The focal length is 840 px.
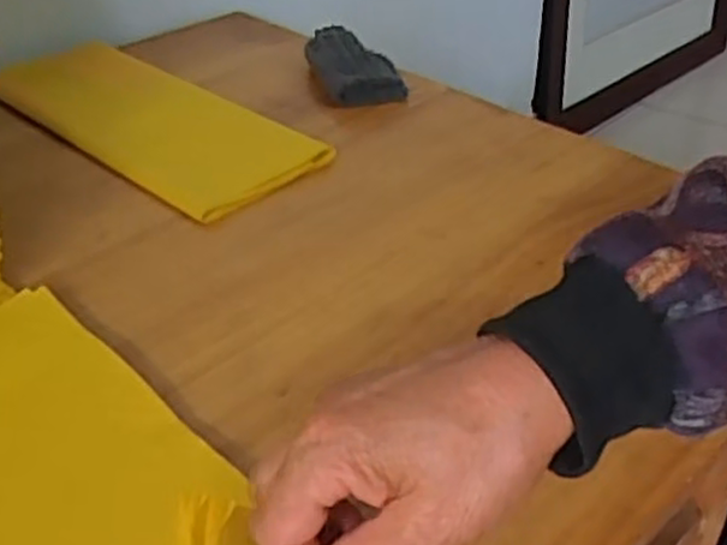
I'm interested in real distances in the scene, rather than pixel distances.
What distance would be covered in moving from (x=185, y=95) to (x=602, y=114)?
1.14m

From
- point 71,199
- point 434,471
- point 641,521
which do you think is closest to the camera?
point 434,471

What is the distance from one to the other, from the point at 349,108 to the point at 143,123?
0.535ft

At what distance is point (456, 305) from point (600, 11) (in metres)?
1.24

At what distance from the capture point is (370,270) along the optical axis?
0.51 m

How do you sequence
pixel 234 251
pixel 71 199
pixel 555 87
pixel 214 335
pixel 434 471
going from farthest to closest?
pixel 555 87
pixel 71 199
pixel 234 251
pixel 214 335
pixel 434 471

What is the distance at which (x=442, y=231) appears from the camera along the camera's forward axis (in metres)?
0.54

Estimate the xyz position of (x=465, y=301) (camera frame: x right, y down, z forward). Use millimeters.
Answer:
(58, 17, 481)

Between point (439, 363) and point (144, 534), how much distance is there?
15.0cm

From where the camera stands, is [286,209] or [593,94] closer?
[286,209]

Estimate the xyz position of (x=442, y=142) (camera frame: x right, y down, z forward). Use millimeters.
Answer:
(61, -100, 640)

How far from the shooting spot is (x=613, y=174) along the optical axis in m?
0.59

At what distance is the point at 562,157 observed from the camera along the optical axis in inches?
24.14

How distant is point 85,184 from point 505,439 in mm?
430

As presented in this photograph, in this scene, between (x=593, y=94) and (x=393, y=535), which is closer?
(x=393, y=535)

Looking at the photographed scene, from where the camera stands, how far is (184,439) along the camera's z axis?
39.0 centimetres

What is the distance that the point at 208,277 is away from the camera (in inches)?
20.07

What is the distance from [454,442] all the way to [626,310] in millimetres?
73

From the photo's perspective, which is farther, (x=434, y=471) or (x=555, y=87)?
(x=555, y=87)

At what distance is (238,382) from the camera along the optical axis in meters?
0.44

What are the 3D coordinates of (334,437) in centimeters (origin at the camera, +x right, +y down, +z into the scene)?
(-0.9, 5.3, 27.4)

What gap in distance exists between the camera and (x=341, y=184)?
59.2 cm

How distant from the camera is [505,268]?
0.51 meters
